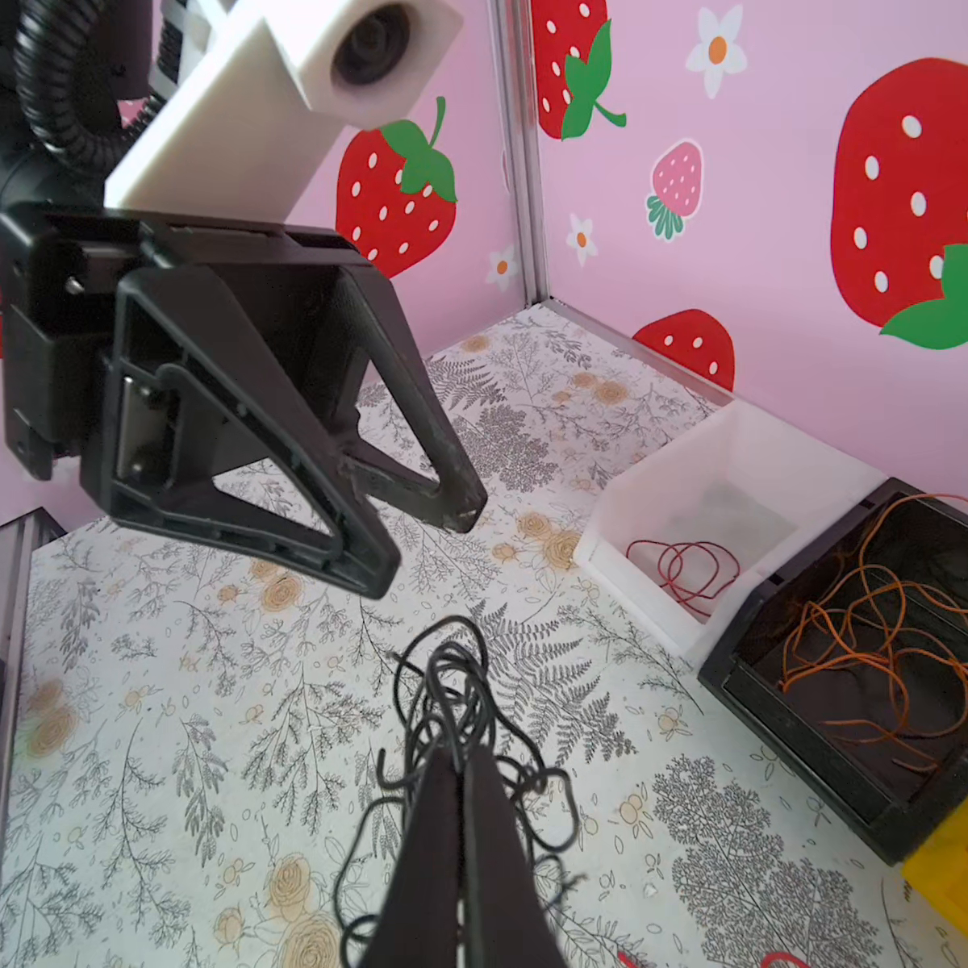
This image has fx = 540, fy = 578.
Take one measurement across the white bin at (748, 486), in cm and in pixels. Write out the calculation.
True size ≈ 18.9 cm
Edges: (624, 605), (798, 430)
Apparent size = √((798 - 624)² + (605 - 430)²) = 247 px
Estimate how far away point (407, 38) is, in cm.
12.2
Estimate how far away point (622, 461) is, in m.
0.541
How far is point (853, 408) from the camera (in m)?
0.494
